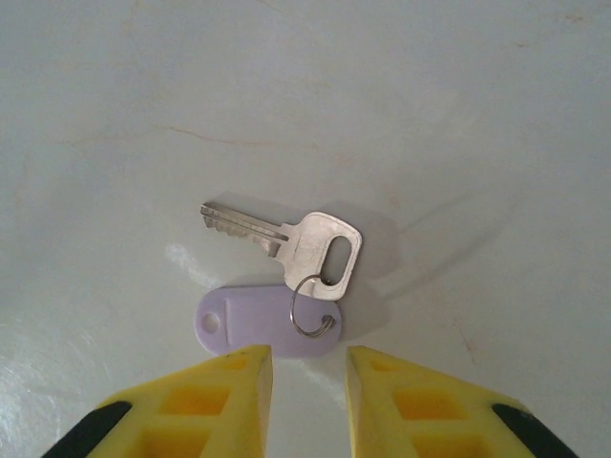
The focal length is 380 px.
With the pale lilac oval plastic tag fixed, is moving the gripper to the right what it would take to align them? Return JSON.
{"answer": false}
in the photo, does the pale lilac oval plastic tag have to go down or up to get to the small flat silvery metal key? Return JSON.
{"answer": "up"}
